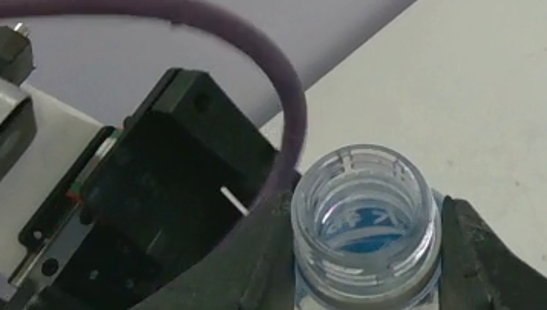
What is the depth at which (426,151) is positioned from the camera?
0.634 meters

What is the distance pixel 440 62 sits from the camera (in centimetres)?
69.5

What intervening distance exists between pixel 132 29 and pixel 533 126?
15.64 inches

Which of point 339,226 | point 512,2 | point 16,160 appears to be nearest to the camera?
point 339,226

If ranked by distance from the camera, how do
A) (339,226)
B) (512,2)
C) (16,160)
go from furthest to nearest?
1. (512,2)
2. (16,160)
3. (339,226)

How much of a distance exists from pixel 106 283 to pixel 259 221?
125mm

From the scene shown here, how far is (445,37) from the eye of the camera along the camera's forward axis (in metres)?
0.712

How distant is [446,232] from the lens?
126 millimetres

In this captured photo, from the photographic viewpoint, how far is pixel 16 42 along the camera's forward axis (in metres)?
0.209

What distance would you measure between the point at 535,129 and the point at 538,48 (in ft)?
0.341

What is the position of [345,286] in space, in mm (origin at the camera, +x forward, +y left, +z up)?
(136, -15, -26)

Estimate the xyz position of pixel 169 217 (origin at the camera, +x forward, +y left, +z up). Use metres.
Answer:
(0.246, 0.035, -0.022)

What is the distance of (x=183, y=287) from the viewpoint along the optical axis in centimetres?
9.6

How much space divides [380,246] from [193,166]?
4.95 inches

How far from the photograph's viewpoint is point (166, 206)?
0.245 meters

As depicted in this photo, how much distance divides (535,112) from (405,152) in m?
0.132

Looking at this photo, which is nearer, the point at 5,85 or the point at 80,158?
the point at 5,85

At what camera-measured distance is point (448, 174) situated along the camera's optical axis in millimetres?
606

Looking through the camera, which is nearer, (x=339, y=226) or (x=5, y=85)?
(x=339, y=226)

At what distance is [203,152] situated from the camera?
24.6cm

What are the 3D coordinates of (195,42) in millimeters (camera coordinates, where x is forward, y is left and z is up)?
(710, 78, 118)

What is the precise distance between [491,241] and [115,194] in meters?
0.153
